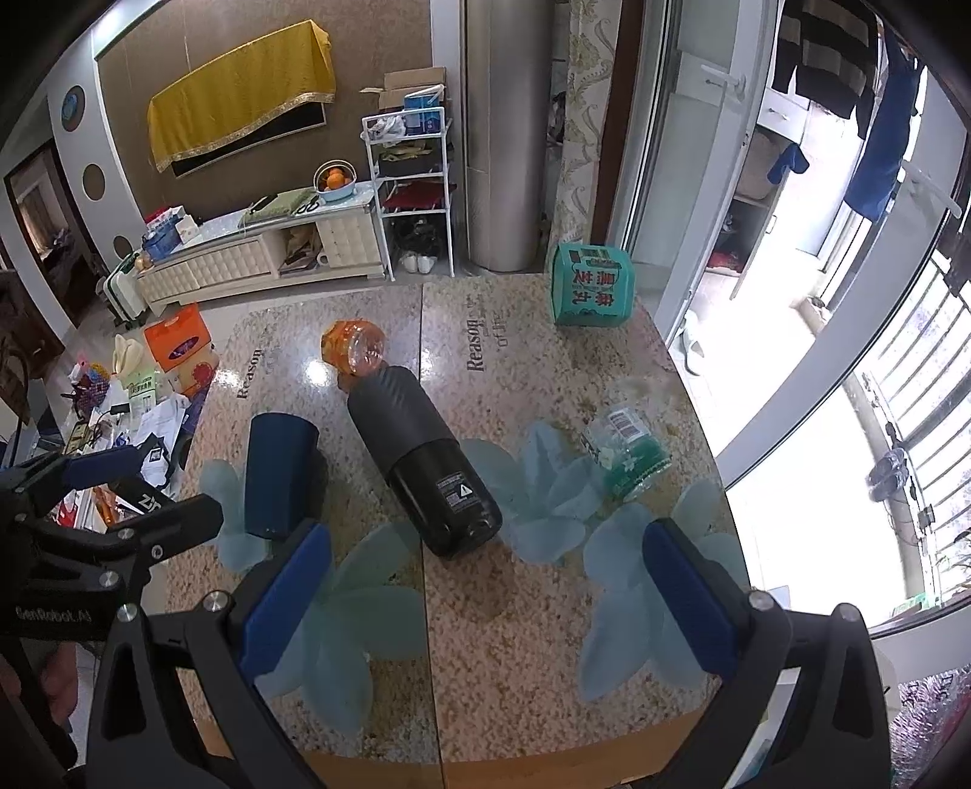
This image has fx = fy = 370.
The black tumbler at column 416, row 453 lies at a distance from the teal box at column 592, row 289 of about 11 inches.
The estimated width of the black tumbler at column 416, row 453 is 3 inches.
